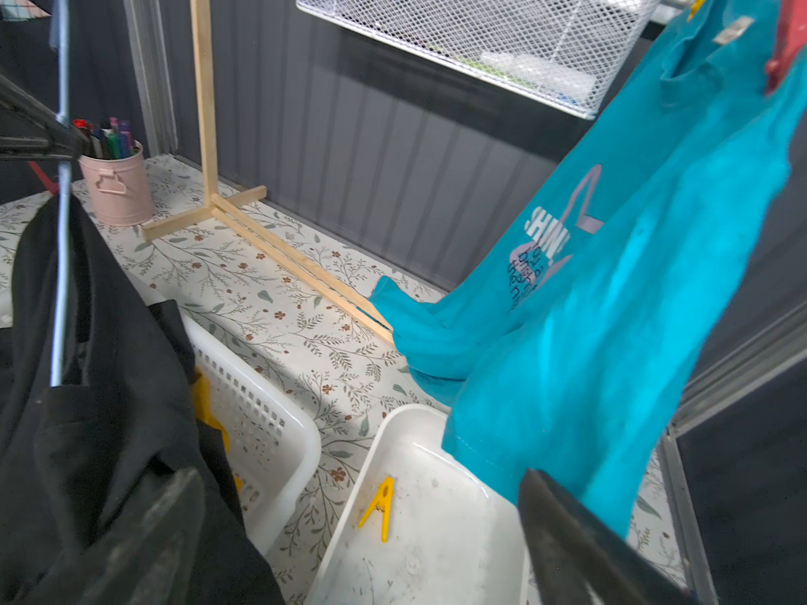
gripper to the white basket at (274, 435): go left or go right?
left

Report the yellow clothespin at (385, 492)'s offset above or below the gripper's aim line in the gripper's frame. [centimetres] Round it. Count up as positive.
-26

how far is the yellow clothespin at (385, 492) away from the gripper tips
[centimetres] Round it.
31

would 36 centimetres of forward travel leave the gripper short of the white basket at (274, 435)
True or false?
False.

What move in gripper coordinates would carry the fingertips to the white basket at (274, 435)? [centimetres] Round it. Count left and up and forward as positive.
[9, -18, 18]

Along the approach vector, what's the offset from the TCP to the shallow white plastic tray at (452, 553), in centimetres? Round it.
14

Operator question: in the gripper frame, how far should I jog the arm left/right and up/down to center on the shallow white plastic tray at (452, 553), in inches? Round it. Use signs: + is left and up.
[-4, -12]

